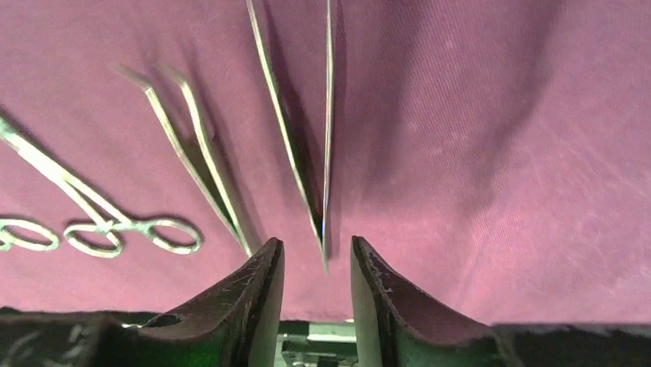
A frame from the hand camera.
With respect to the gripper, is the instrument located at [107, 226] located on the left or on the right?
(1) left (2) right
Answer:
(1)
How far from the tips of my gripper is the tweezers located at [317, 217]?
Answer:
1.2 cm.
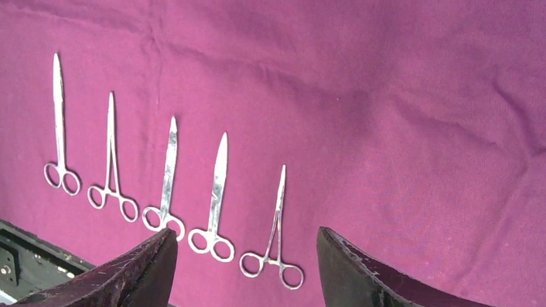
With respect to the gripper, is the purple cloth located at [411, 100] located on the left or on the right?
(1) right (2) left
Answer:
(1)
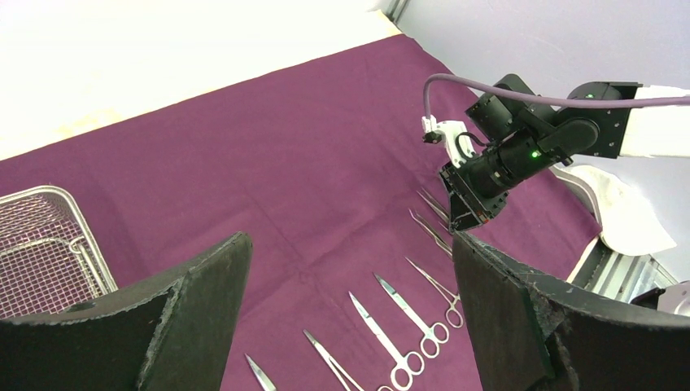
With respect to the gripper, is the instrument located at [401, 358] located on the left or on the right?
(1) right (2) left
Answer:
(1)
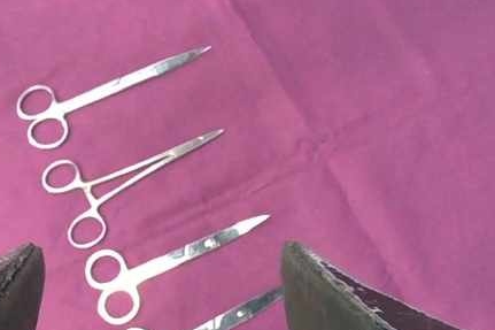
With respect to the gripper, is the purple cloth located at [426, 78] located on the left or on the right?
(1) right (2) left
Answer:
(1)
